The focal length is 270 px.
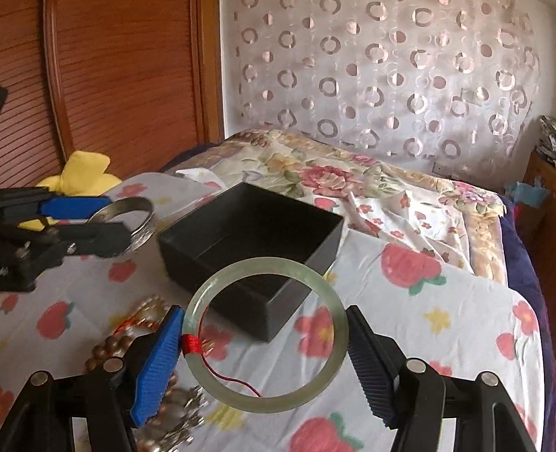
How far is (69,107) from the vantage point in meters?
0.628

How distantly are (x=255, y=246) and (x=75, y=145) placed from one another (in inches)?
31.83

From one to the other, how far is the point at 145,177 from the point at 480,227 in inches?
41.93

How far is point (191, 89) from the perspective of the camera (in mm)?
1139

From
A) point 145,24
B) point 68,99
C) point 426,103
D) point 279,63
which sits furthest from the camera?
point 279,63

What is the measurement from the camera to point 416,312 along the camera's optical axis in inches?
9.22

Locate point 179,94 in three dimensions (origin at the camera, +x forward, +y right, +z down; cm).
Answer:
(108.1, -43.4, -60.1)

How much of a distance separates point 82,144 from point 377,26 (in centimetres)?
182.5

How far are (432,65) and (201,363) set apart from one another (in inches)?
79.20

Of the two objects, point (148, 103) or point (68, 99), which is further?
point (148, 103)

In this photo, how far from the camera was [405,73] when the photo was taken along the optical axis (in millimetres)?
1499

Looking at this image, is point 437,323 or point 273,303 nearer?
point 273,303

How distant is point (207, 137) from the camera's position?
1.360 metres

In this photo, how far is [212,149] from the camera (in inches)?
47.98

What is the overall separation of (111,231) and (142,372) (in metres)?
0.096

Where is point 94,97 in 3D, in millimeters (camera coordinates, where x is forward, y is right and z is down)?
(707, -615, -450)

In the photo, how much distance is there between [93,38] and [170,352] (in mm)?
1027

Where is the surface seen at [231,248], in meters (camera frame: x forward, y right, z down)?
(0.299, -0.051, 0.024)

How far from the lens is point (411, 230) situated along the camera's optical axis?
0.793 metres

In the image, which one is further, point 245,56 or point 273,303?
point 245,56

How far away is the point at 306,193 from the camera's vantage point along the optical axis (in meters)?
0.957

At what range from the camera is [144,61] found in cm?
83.9

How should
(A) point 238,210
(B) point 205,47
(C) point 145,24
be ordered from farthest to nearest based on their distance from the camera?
(B) point 205,47, (C) point 145,24, (A) point 238,210
